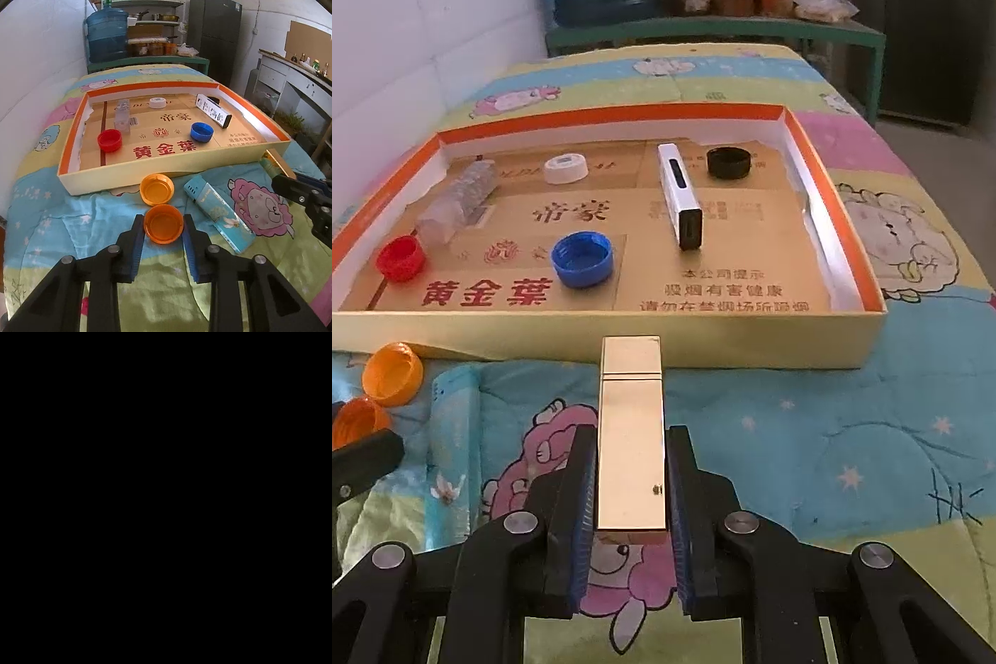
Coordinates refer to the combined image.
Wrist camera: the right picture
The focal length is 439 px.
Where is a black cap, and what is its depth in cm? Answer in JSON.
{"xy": [730, 162], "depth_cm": 28.2}
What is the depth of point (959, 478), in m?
0.126
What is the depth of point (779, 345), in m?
0.160
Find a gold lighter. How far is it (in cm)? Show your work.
Position in the image: (631, 442)
Opposite edges: (597, 434), (664, 434)
Apparent size = 664 − 597 = 67 px
True size ≈ 1.8 cm
Depth = focal length × true size ÷ apparent size = 439 × 1.8 ÷ 67 = 11.8 cm
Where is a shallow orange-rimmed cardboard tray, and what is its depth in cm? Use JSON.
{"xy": [573, 338], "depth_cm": 17.0}
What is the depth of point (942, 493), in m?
0.124
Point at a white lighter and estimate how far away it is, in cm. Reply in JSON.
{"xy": [680, 193], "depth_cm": 21.9}
